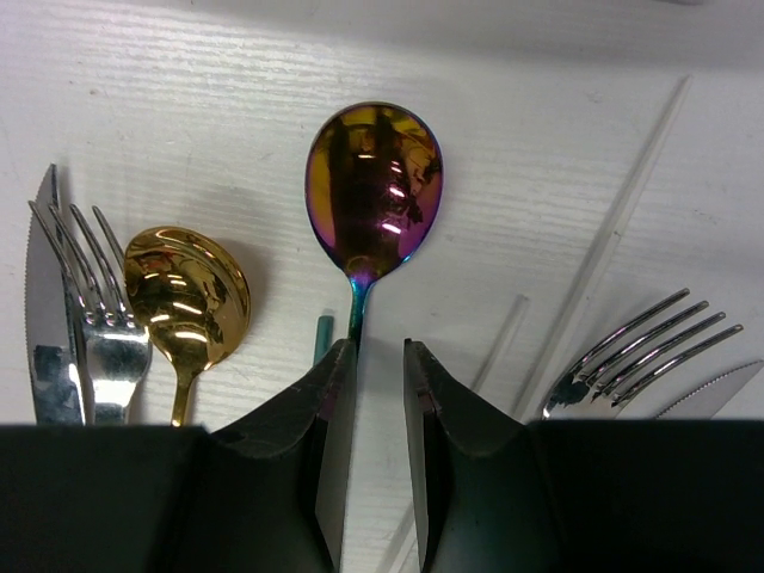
Turn this photo upside down. Is the gripper then to the right or left of the gold spoon at [186, 287]? Left.
Scanning the image from left to right, would you reach the gold spoon at [186, 287] before or after the gripper? Before.
